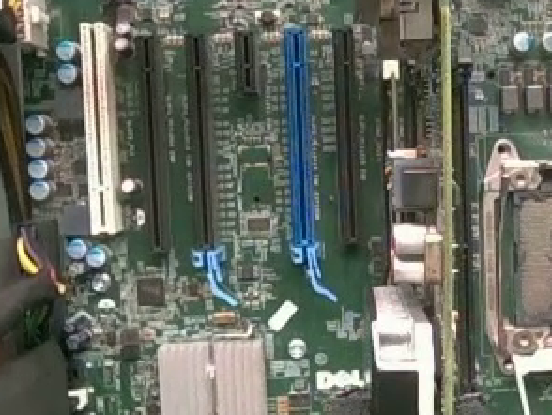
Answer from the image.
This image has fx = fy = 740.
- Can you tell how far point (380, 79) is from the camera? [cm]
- Looks like 31.2 cm.
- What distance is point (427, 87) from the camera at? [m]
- Roughly 0.305 m.
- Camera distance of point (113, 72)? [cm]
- The camera is 31.7 cm from point (113, 72).
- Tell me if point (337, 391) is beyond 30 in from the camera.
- No.
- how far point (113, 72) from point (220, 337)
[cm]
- The distance is about 12.0 cm.
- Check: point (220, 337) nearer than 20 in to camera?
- Yes.
